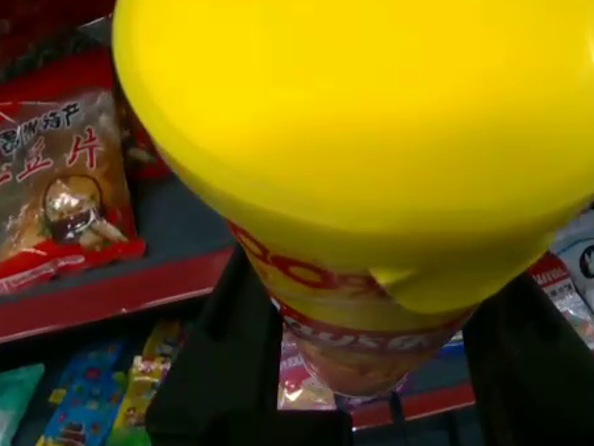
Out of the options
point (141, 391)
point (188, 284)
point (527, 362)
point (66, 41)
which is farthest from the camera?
point (141, 391)

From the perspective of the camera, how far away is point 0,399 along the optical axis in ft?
2.917

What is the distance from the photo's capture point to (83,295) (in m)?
0.457

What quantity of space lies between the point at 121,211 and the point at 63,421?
58.6cm

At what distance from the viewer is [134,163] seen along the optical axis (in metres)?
0.572

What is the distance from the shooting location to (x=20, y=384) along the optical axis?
0.900 meters

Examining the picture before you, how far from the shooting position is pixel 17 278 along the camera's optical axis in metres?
0.479

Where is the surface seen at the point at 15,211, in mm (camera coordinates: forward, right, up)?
(495, -308, 13)

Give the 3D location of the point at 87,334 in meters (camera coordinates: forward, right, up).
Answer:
(0.940, -0.441, -0.238)

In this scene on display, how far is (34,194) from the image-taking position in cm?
48.4

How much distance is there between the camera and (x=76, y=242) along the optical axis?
460mm

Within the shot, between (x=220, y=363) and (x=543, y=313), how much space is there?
62mm

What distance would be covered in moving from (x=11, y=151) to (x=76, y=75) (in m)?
0.116

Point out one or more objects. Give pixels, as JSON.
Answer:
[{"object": "yellow lid", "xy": [401, 128]}]

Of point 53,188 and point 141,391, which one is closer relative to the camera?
point 53,188

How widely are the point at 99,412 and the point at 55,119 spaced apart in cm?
57.9

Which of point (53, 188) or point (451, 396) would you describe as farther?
point (451, 396)

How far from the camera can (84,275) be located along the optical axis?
46.0cm
